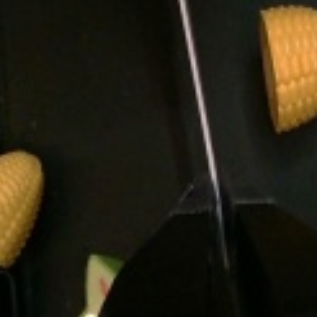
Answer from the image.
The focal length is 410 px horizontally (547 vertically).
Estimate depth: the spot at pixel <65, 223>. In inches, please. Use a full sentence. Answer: From where the picture was taken, the spot at pixel <65, 223> is about 8.2 inches away.
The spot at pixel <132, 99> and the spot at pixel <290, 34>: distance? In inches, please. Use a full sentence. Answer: The distance of the spot at pixel <132, 99> from the spot at pixel <290, 34> is about 3.2 inches.
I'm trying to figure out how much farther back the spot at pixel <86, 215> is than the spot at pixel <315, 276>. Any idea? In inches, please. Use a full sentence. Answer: The distance from the camera to the spot at pixel <86, 215> minus the distance to the spot at pixel <315, 276> comes out to 5.0 inches.
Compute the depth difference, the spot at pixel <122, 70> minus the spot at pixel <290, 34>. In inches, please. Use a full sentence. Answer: The depth gap between the spot at pixel <290, 34> and the farther spot at pixel <122, 70> is 1.9 inches.
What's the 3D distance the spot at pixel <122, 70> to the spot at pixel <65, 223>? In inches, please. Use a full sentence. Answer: A string stretched from the spot at pixel <122, 70> to the spot at pixel <65, 223> would measure 2.5 inches.
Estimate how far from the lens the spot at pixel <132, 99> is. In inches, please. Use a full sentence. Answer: The z-distance from the camera to the spot at pixel <132, 99> is 8.0 inches.
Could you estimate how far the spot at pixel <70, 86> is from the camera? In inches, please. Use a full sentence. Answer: From where the picture was taken, the spot at pixel <70, 86> is about 8.6 inches away.
